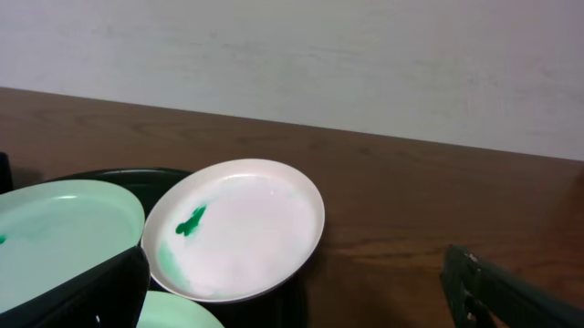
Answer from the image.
Q1. To grab the bright plate at (71, 221), do I steer left or right?
A1. left

Q2. How far away along the pointing direction is the white plate at (222, 259) from the gripper fingertips? (in m)
A2. 0.156

Q3. How big is the sideways gap from the hand to the white plate at (222, 259), and which way? (in m) Use signs: + is left.
A3. +0.068

Q4. How much does the wrist need to advance for the fingertips to be even with the bright plate at (71, 221)? (in m)
A4. 0.194

